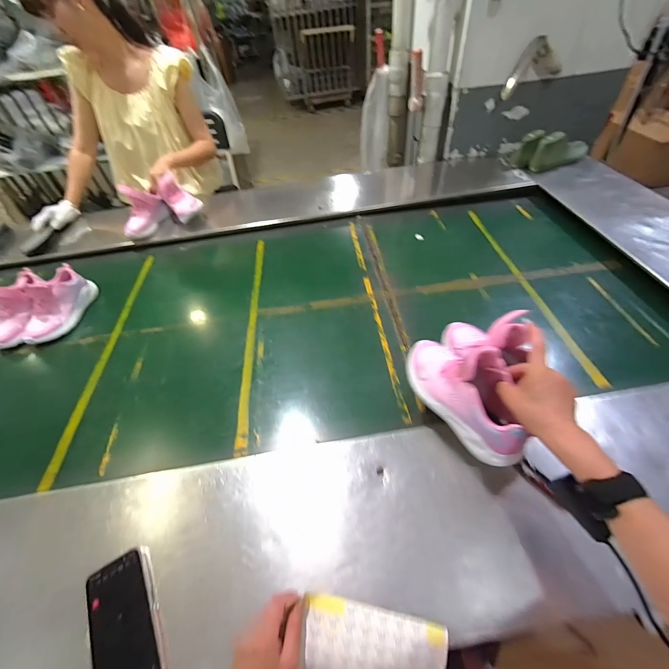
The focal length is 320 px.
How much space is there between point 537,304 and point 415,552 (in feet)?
2.00

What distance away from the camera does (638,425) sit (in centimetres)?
53.7

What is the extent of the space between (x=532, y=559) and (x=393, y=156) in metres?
1.56

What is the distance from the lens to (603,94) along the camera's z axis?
1037mm

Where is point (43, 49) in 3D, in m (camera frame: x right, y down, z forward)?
(-1.331, -1.302, 1.479)

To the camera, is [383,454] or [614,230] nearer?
[383,454]

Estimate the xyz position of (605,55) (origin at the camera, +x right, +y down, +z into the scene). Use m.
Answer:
(0.774, -0.797, 0.924)

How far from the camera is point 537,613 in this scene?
0.40 meters

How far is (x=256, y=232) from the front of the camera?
3.551 feet

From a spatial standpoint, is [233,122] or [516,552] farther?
[233,122]

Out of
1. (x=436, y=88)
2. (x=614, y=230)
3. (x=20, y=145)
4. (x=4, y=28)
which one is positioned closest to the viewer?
(x=614, y=230)

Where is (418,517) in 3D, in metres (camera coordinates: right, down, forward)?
(0.128, 0.279, 0.493)

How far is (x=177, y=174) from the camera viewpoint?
116.0cm

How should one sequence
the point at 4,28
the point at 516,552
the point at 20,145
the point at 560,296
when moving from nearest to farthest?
the point at 516,552, the point at 560,296, the point at 4,28, the point at 20,145

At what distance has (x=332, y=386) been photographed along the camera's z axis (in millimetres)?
659

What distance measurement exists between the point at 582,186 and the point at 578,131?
27.6 centimetres

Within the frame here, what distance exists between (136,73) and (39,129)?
1.59 m

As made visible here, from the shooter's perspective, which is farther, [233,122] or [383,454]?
[233,122]

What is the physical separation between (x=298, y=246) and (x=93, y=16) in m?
0.80

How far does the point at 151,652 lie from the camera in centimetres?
39.4

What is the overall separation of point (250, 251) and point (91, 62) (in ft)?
2.23

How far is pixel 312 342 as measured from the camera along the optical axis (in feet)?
2.42

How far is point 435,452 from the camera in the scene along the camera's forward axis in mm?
538
